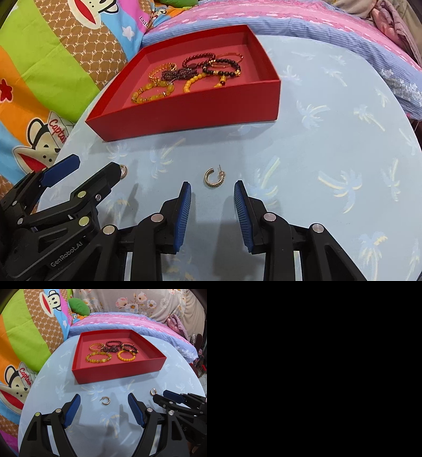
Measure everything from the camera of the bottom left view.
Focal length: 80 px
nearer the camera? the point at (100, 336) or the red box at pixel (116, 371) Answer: red box at pixel (116, 371)
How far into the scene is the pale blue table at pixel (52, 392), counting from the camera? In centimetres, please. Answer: 16.7
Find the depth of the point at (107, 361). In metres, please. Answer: 0.233
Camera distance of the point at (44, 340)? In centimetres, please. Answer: 24.9
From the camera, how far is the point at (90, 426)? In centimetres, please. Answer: 11.9
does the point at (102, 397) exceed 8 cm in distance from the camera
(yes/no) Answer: Yes.
